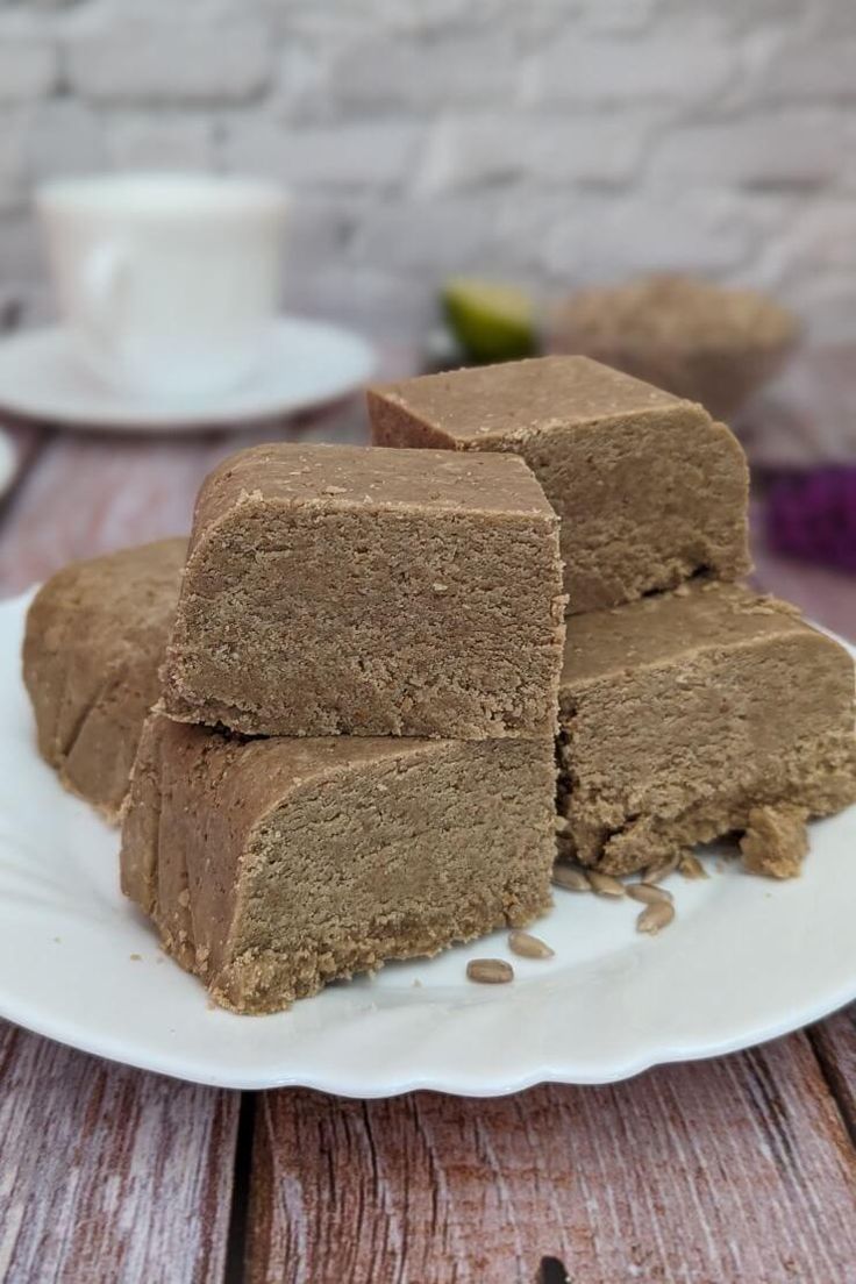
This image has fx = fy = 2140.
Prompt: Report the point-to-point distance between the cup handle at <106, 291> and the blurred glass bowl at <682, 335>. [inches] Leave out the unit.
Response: 8.0

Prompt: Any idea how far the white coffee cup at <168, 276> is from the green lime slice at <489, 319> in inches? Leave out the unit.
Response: 5.5

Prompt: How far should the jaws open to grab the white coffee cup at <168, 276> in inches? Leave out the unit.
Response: 3.6

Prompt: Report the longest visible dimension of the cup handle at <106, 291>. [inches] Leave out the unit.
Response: 1.4

